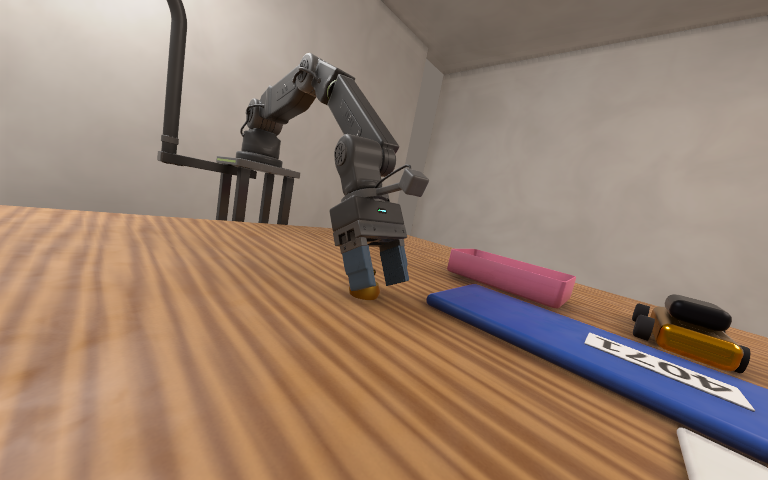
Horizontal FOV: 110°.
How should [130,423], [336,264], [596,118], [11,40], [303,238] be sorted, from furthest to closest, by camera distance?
1. [596,118]
2. [11,40]
3. [303,238]
4. [336,264]
5. [130,423]

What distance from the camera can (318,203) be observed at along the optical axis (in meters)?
1.98

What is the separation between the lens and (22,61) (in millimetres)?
962

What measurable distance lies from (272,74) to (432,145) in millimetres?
1773

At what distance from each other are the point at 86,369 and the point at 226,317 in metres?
0.09

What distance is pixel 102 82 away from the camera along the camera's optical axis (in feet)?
3.63

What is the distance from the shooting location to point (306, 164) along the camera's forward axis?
6.031 ft

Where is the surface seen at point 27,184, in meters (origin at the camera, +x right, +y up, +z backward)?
(-1.343, 0.209, -1.032)

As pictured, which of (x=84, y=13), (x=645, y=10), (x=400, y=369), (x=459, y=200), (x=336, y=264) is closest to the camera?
(x=400, y=369)

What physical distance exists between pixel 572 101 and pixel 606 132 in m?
0.35

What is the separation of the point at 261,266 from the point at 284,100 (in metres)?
0.47

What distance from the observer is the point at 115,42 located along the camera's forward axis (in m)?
1.11

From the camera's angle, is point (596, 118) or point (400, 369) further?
point (596, 118)

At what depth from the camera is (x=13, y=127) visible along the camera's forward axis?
98.1 cm

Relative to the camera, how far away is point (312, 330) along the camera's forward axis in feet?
0.85

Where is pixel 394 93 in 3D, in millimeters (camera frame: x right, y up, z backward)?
(87, 1208, -2259)

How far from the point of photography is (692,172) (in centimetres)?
167.0

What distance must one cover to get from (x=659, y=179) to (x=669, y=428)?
2.25m

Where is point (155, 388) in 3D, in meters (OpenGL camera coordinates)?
(-0.133, -0.087, -0.160)

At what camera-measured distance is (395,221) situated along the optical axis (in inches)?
15.35

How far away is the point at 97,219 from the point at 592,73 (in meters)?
2.81

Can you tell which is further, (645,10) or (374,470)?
(645,10)

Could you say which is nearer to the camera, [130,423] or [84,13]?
[130,423]
